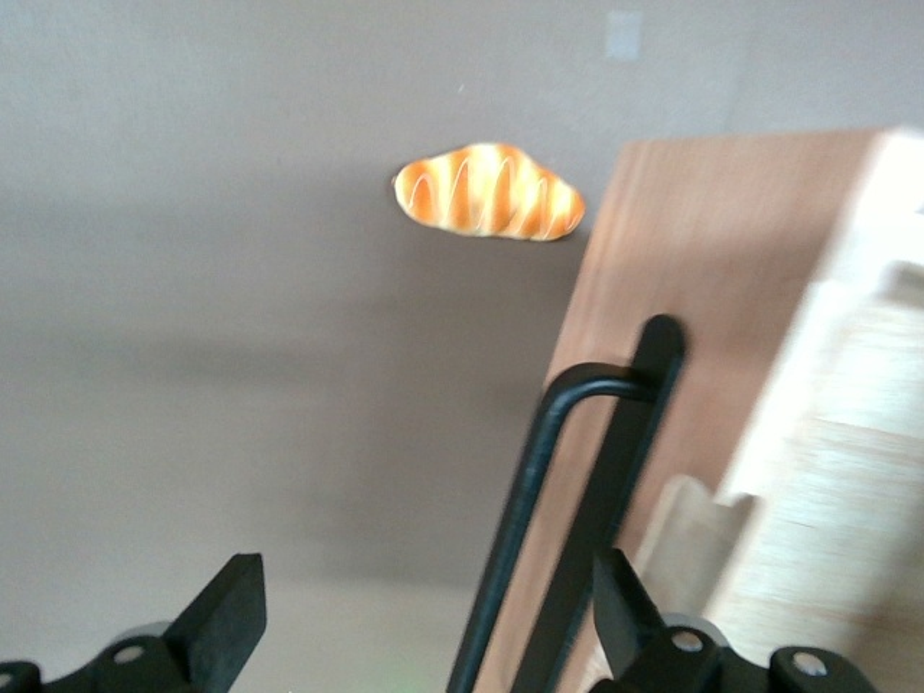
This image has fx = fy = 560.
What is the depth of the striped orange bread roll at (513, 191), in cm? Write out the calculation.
True size ~ 13.2 cm
Edges: (394, 182), (581, 197)
Size in the image = sqrt((581 - 394)**2 + (197 - 182)**2) = 188 px
Depth = focal length * true size / size in the image = 560 * 13.2 / 188 = 39.3 cm
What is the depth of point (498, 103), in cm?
39.0
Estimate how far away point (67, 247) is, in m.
0.385
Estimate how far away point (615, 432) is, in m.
0.186
